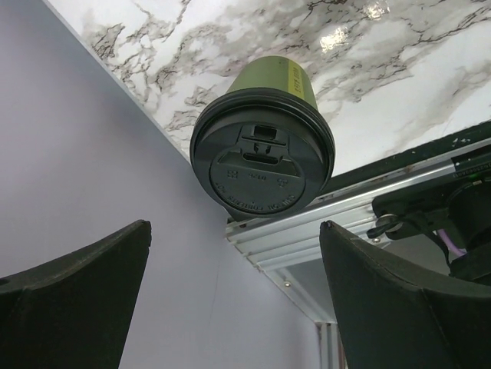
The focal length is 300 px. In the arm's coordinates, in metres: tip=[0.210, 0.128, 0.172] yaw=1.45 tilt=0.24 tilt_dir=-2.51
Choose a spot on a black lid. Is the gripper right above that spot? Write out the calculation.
Black lid: at (263, 145)
Where the gripper would land: (248, 175)
Gap right in the image ≈ 0.009 m
Gap up in the image ≈ 0.023 m
Image right, in the arm's axes = (cos(yaw), sin(yaw)) = (cos(1.45), sin(1.45)) = (0.121, 0.993)
Image up, in the arm's axes = (-sin(yaw), cos(yaw)) = (-0.993, 0.121)
Move = gap right × image right + gap up × image up = 0.009 × (0.121, 0.993) + 0.023 × (-0.993, 0.121) = (-0.022, 0.012) m
Goal = tip + move = (0.210, 0.128) + (-0.022, 0.012) = (0.188, 0.140) m
Length of the move = √((-0.022)² + 0.012²) = 0.025 m
Lined up (within 0.02 m)? 0.025 ≥ 0.02, so no
